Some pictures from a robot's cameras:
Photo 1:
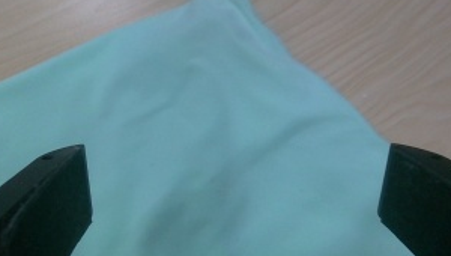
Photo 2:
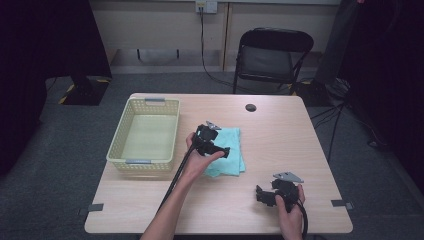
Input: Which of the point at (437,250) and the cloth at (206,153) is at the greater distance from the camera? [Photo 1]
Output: The cloth at (206,153)
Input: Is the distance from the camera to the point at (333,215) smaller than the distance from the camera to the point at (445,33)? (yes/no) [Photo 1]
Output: Yes
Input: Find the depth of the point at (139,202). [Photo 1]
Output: 14.8 centimeters
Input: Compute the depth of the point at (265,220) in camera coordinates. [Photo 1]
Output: 15.2 centimeters
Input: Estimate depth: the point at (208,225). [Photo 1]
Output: 14.7 centimeters
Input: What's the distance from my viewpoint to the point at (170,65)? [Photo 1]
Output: 18.6 centimeters
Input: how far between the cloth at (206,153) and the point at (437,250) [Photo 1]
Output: 10.6 centimeters
